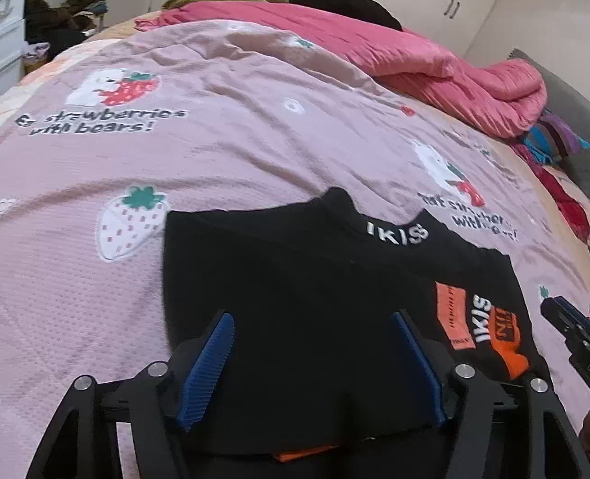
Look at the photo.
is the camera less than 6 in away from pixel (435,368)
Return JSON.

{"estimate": true}

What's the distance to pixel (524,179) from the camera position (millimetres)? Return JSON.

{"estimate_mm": 607}

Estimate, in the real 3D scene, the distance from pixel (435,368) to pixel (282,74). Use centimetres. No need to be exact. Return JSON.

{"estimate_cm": 48}

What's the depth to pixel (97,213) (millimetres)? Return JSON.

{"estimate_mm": 185}

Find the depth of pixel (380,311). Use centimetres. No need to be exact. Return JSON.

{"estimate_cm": 20}

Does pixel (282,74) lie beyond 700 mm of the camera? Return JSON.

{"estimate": false}

